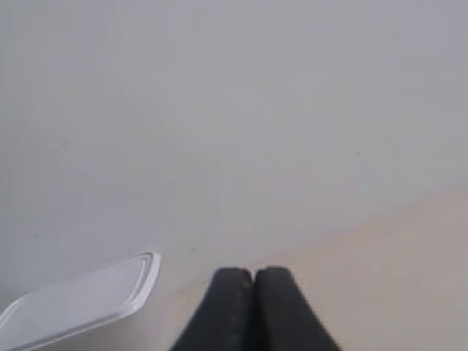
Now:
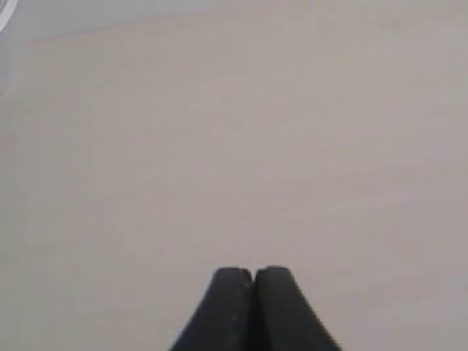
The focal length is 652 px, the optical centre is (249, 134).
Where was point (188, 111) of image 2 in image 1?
out of view
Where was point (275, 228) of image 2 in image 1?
out of view
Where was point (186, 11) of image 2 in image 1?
[310, 241]
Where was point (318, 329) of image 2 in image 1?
on the gripper
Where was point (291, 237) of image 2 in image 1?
out of view
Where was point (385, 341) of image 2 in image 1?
out of view
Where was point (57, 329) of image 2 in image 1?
out of view
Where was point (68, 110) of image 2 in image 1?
out of view
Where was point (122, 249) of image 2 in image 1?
out of view
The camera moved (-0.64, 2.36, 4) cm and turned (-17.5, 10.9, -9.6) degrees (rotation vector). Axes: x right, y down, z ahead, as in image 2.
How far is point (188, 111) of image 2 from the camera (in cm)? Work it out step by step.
Match in image 1: out of view, so can't triangulate
Depth by eye ≈ 52.4 cm
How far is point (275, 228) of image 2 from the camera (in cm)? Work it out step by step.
Match in image 1: out of view, so can't triangulate
Depth by eye ≈ 39.8 cm
